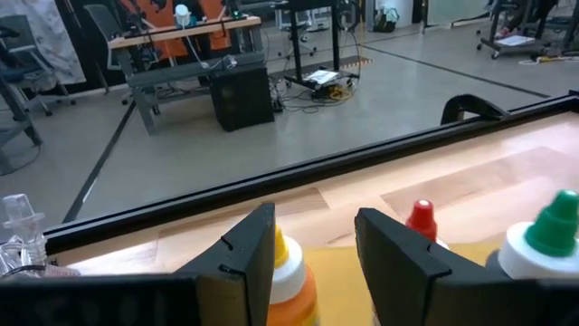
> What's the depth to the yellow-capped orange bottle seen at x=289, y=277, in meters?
0.121 meters
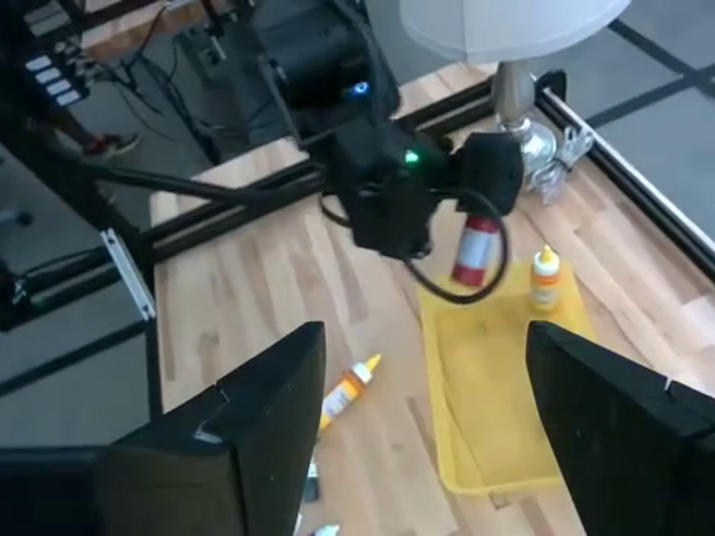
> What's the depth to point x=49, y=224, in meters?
2.466 meters
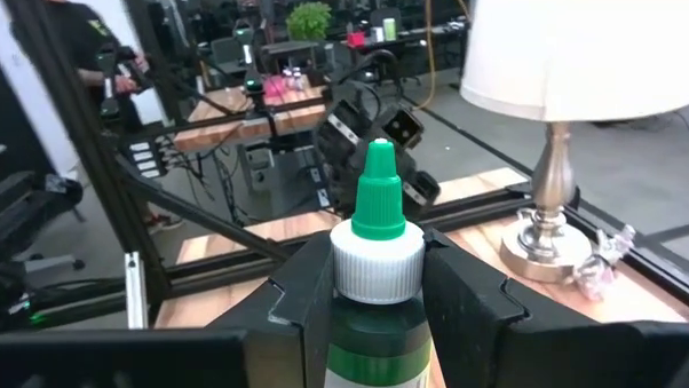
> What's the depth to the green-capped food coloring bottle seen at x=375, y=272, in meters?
0.094 meters
